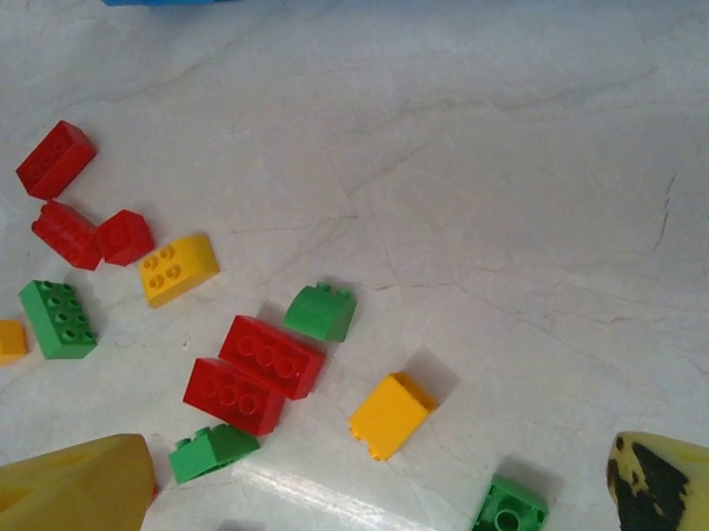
Prompt: So in this shot, is the green lego at <59, 320> right or left of the green brick at <218, 446>?
Response: left

Prompt: If the gripper were moved 200 mm forward, would its fingertips stop short of the green brick at <218, 446>? (yes/no)
Response: no

Prompt: To bring the green lego at <59, 320> over to the green brick at <218, 446>, does the robot need to move it down or up in the image?
Response: down

